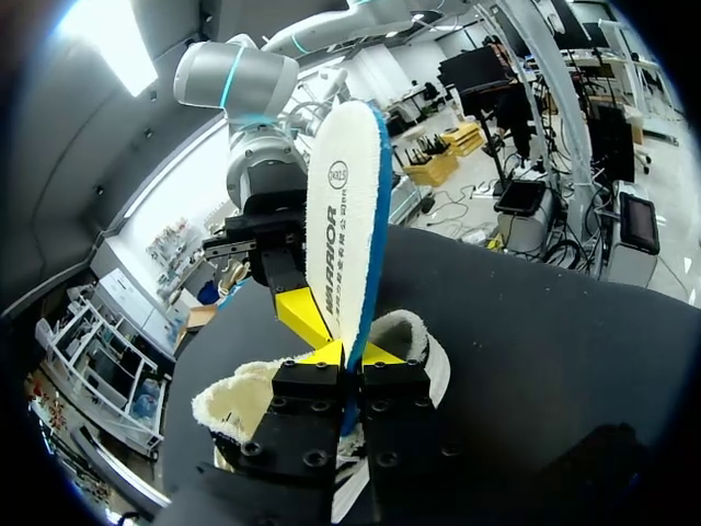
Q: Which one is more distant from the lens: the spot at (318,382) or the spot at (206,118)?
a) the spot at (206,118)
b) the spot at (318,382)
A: a)
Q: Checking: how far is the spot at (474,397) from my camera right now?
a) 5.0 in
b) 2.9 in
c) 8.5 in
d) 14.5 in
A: a)
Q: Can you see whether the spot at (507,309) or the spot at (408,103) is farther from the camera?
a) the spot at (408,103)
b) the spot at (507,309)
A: a)
